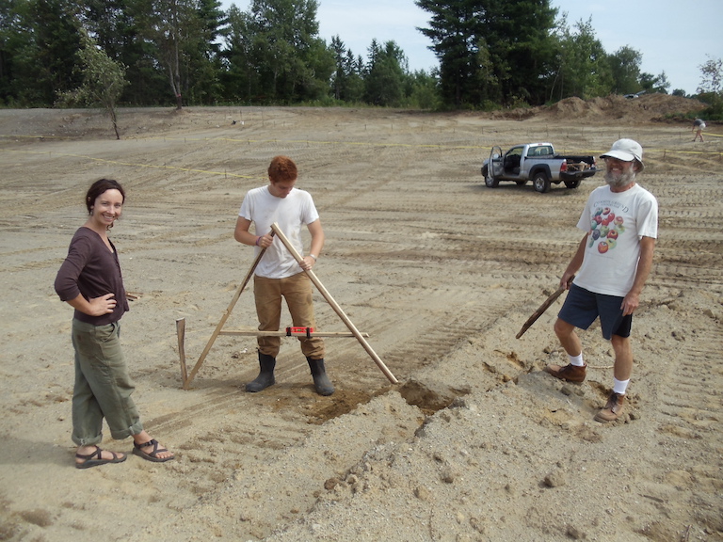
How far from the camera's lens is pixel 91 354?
12.9ft

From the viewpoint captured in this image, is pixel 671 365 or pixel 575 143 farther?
pixel 575 143

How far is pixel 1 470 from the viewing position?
4172mm

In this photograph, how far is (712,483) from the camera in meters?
3.68

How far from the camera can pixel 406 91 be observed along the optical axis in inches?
2867

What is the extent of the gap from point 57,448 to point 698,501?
14.1 ft

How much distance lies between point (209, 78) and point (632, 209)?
5152cm

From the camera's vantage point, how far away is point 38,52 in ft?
168

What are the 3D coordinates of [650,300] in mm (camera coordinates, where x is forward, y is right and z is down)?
(7941, 3760, 385)

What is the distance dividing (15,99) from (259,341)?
196 ft

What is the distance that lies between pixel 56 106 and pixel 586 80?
115 feet

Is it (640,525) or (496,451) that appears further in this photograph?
(496,451)

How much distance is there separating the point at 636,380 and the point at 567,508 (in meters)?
2.16

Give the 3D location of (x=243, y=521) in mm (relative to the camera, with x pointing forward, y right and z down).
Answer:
(3541, -684, 1453)

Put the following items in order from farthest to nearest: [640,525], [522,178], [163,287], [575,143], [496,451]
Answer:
[575,143] > [522,178] > [163,287] > [496,451] > [640,525]

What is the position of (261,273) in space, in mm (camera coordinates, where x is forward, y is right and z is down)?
(5270, -864, 20)

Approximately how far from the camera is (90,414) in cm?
411

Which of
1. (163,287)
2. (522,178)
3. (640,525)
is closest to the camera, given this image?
(640,525)

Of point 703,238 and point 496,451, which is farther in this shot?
point 703,238

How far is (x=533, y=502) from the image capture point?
3510mm

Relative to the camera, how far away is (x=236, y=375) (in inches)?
234

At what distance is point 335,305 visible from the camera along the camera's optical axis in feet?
16.7

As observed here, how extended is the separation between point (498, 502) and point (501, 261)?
7.41 m
